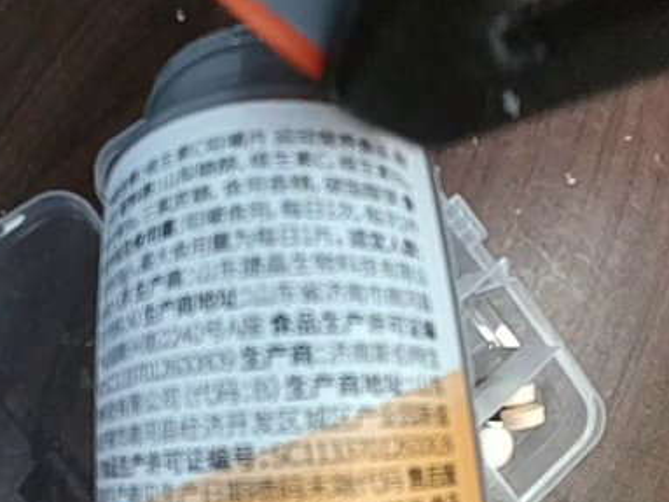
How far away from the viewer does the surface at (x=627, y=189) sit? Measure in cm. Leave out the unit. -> 16
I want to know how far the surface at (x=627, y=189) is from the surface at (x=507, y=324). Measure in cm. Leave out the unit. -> 6
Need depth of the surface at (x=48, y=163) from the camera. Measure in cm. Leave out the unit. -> 14
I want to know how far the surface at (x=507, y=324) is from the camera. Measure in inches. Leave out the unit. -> 5
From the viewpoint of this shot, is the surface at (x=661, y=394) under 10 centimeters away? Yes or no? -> no
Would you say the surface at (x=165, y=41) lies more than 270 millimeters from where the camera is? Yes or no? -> no
